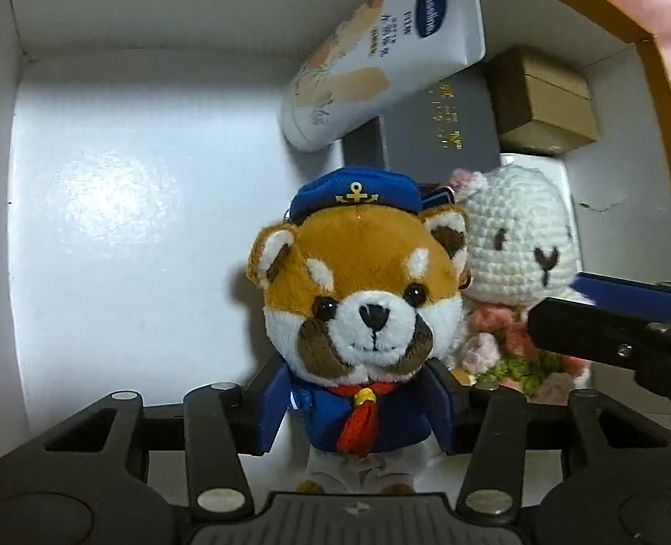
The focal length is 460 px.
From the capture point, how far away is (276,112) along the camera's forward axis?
0.20 metres

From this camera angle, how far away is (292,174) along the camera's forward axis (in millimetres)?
200

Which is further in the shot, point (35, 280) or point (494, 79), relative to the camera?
point (494, 79)

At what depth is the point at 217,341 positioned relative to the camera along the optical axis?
0.591 ft

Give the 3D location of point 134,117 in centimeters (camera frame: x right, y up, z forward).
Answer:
(-8.5, 6.4, 17.0)

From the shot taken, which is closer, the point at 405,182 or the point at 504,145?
the point at 405,182

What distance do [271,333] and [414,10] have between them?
116 millimetres

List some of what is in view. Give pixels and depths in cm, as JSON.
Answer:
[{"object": "blue sailor suit", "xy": [397, 433], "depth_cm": 14.3}, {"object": "Vaseline tube", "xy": [403, 42], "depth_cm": 13.2}, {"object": "shiba", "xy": [361, 259], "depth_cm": 14.3}]

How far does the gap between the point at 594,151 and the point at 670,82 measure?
0.212 ft

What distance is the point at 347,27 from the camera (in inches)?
6.20

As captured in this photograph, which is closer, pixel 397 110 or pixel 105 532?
pixel 105 532

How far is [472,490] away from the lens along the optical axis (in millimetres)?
63

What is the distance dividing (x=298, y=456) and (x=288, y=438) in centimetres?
1.0

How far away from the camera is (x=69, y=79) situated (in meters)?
0.16

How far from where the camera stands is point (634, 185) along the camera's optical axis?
8.22 inches

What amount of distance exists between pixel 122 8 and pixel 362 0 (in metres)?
0.10

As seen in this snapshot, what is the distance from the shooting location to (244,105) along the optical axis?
0.628 ft

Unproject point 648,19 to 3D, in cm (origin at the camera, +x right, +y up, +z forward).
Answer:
(25.7, 20.9, 26.6)
